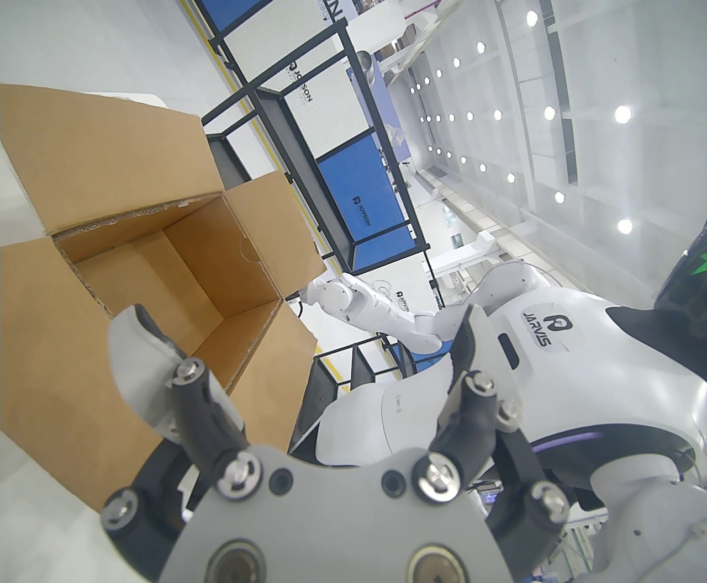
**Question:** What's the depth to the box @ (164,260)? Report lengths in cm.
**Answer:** 48.3

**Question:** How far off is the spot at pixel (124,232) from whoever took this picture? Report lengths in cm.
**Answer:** 34.7

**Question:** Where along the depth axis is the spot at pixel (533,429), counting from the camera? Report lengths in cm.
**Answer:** 32.8

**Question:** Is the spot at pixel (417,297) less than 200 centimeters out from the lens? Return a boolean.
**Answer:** false

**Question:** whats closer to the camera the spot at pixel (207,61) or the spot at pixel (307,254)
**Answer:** spot at pixel (307,254)

